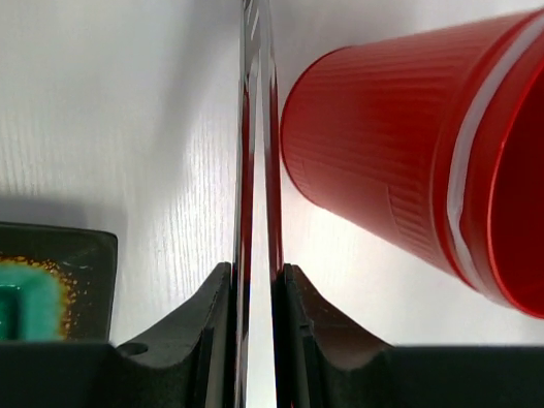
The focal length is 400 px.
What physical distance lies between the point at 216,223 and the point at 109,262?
0.217 feet

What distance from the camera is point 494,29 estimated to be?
134 mm

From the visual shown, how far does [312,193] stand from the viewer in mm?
242

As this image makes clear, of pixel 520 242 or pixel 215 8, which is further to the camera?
pixel 215 8

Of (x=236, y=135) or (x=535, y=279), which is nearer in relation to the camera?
(x=535, y=279)

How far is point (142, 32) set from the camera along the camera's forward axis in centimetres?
20.6

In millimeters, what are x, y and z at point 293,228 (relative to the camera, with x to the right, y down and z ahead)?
(14, 17, 265)

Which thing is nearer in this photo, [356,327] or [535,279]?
[356,327]

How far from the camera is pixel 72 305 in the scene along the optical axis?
0.208 meters

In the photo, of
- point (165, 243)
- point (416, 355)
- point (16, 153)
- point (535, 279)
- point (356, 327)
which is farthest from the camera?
point (165, 243)

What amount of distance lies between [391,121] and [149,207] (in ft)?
0.458

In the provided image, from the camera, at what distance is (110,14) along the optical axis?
7.83 inches

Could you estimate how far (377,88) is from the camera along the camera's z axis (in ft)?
0.561

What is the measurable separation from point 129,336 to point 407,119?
0.199m

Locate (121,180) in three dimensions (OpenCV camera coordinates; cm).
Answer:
(-8.2, -1.3, 21.8)

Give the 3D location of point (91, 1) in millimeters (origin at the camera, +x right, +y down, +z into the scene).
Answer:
(-86, -97, 195)

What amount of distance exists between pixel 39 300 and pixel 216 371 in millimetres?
155

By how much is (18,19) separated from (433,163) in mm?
191

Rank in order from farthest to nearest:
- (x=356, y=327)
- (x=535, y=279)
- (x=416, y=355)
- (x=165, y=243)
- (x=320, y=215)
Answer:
(x=320, y=215) → (x=165, y=243) → (x=535, y=279) → (x=356, y=327) → (x=416, y=355)

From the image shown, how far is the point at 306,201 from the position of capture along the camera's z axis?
0.865 feet

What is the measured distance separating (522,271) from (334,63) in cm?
13.7

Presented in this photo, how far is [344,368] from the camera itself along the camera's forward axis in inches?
2.18

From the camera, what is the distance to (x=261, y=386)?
286mm
